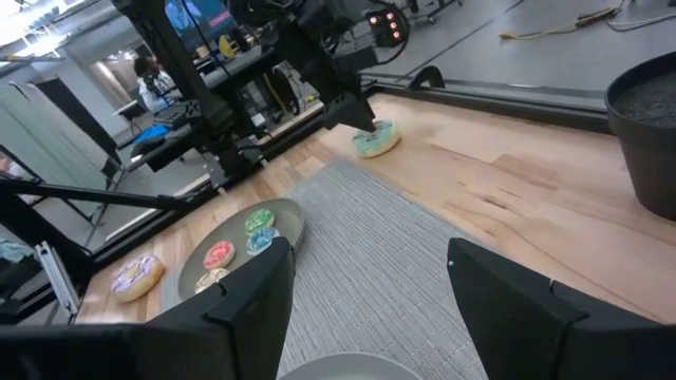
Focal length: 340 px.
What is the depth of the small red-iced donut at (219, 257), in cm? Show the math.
Actual span: about 4.9 cm
Edge pixels: (206, 268), (232, 243)
Apparent span = sqrt((232 - 206)^2 + (268 - 243)^2) = 36 px
Depth = focal length * actual span / apparent span = 340 * 4.9 / 36 = 46.3 cm
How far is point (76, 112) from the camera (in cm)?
409.1
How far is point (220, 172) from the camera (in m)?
0.755
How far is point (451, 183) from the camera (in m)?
0.425
